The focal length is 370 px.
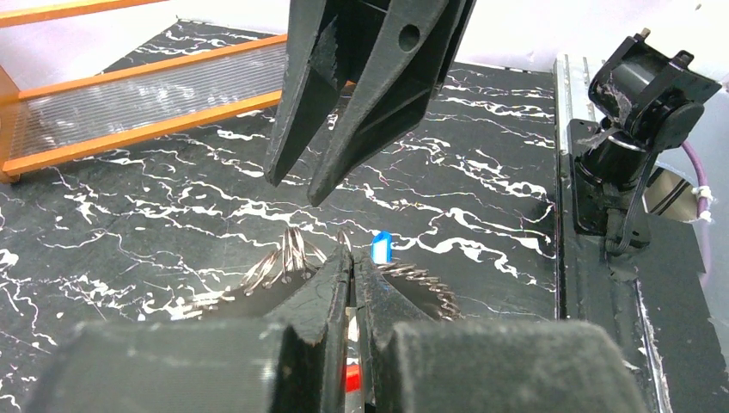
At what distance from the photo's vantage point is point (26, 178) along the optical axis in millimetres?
437

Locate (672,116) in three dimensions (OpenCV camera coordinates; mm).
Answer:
(281, -83, 327)

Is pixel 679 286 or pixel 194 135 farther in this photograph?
pixel 194 135

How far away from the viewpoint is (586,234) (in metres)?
0.380

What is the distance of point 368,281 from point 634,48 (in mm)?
385

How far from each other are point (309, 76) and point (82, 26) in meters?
0.623

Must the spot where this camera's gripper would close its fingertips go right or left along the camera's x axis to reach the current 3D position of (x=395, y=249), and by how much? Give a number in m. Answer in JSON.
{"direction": "right", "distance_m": 0.039}

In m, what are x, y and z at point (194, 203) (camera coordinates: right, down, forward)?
(-0.180, -0.007, 0.409)

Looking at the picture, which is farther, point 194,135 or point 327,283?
point 194,135

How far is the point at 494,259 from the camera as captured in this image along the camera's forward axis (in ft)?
1.181

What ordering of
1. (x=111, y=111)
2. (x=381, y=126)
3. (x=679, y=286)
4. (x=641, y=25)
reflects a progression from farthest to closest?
(x=641, y=25) > (x=111, y=111) > (x=679, y=286) > (x=381, y=126)

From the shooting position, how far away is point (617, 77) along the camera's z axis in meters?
0.348

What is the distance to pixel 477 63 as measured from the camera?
2.026 ft

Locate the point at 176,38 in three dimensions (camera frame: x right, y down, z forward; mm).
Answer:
(-336, -319, 683)

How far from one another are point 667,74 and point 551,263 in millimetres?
190

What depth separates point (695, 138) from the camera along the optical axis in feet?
1.572

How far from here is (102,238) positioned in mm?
378

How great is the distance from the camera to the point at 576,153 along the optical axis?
1.467ft

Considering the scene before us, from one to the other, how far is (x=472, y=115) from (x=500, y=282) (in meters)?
0.265

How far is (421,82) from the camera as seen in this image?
0.169 m

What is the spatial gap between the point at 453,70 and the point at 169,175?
45.0 cm

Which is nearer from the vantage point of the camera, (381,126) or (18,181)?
(381,126)

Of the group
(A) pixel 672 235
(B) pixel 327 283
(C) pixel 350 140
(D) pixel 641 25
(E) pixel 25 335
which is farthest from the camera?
(D) pixel 641 25

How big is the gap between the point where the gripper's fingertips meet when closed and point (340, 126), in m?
0.052

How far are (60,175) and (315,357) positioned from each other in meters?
0.534

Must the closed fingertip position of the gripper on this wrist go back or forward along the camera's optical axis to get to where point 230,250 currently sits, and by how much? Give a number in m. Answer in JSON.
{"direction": "forward", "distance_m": 0.218}

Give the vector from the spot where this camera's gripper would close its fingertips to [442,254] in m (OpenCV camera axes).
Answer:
(0.085, 0.025, 0.215)
